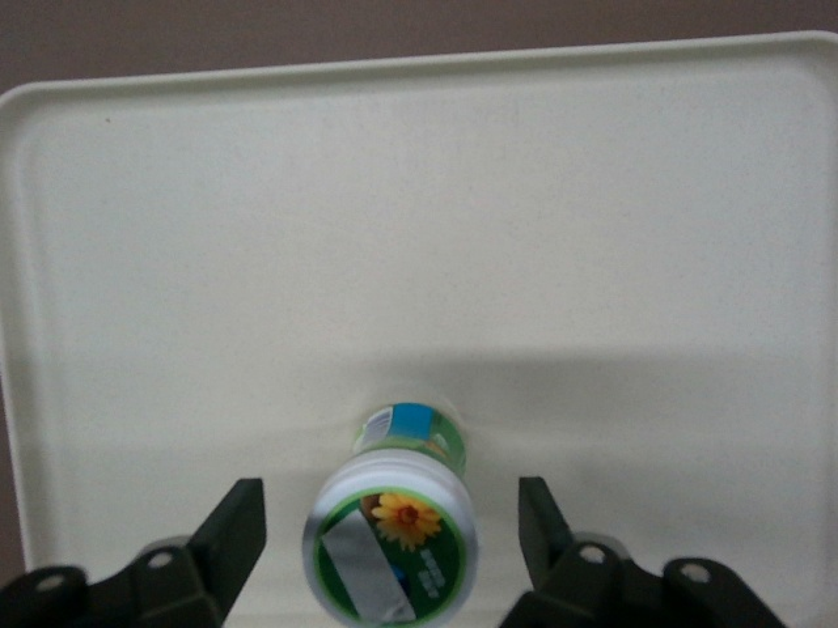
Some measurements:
Please find the distance between the green gum at (392,531) and the gripper's fingertips. Measure in inches. 0.5
